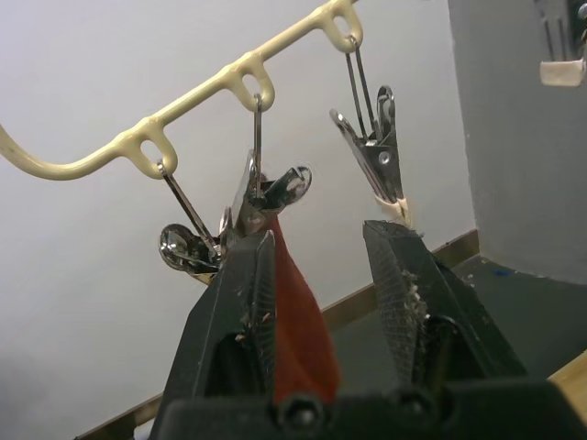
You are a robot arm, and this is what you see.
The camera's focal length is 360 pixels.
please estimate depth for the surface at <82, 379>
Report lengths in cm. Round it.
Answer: Roughly 78 cm.
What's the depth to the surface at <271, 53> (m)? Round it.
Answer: Its depth is about 0.18 m.
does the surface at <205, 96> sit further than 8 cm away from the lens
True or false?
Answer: True.
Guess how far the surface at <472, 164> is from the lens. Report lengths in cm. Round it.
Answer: I'd estimate 73 cm.
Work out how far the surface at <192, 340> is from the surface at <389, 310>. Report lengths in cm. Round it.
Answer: It comes to 4 cm.
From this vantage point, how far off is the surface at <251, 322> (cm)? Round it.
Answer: The surface at <251, 322> sits about 7 cm away.
